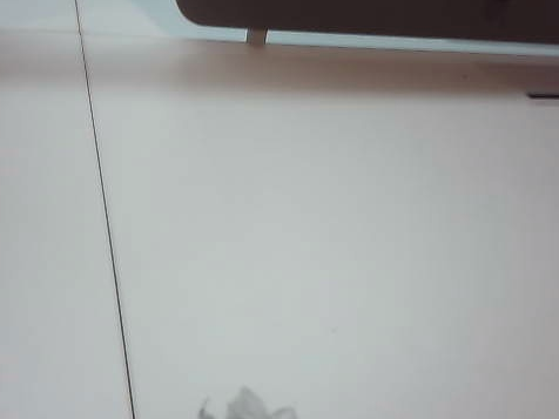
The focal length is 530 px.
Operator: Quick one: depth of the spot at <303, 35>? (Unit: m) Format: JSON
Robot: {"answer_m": 0.708}
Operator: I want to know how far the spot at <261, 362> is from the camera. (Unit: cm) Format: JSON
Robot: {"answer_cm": 29.4}
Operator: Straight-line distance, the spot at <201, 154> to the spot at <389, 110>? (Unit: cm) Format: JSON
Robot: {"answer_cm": 23.1}
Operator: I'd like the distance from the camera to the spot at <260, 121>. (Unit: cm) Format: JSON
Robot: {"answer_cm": 51.2}
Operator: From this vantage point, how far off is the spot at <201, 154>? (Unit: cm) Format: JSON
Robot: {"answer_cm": 45.0}
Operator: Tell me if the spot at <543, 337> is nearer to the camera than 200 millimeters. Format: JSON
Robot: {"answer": false}
